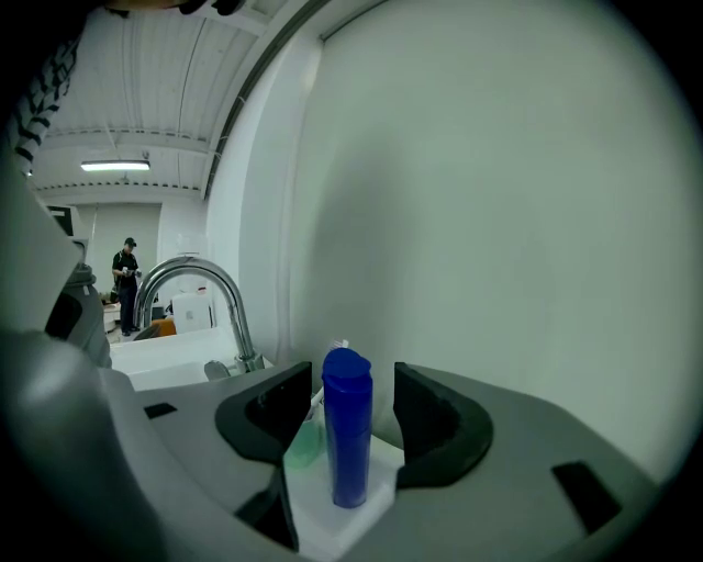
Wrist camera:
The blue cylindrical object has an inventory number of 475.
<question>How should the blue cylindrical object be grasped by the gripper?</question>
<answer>Gently, by its sides, keeping it upright.</answer>
<question>Depth comparison between point [344, 156] and the chrome tap near [234, 302]: which is farther? Reply in plain English.</question>
<answer>Point [344, 156].</answer>
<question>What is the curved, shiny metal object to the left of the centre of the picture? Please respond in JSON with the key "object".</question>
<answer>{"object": "faucet"}</answer>
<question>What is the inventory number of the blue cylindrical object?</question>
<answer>475</answer>
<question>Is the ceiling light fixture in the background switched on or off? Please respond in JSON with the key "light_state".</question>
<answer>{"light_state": "on"}</answer>
<question>is the camera less than 0.6m away from point [383, 263]</question>
<answer>Yes.</answer>
